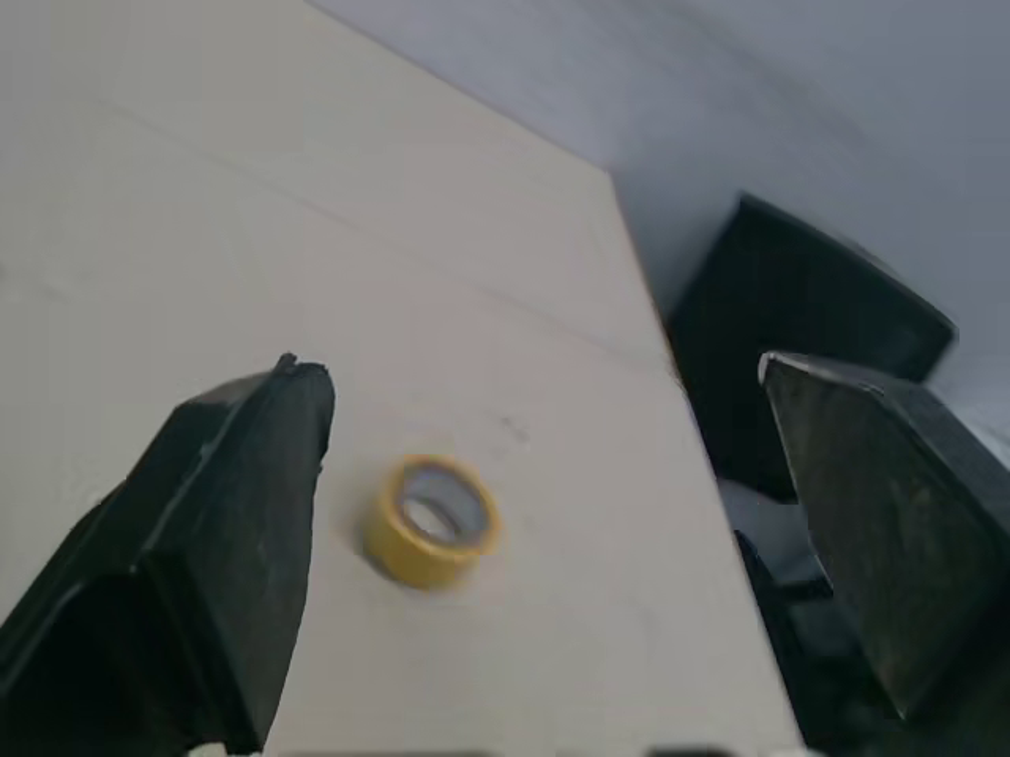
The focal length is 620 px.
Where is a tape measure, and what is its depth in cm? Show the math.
Position in the image: (433, 519)
Edges: (388, 571), (472, 475)
Apparent size = sqrt((472 - 388)**2 + (571 - 475)**2) = 128 px
True size ~ 4.2 cm
Depth = focal length * true size / apparent size = 620 * 4.2 / 128 = 20.3 cm
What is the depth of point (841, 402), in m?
0.08
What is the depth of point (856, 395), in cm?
7.6
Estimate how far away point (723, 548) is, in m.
0.30
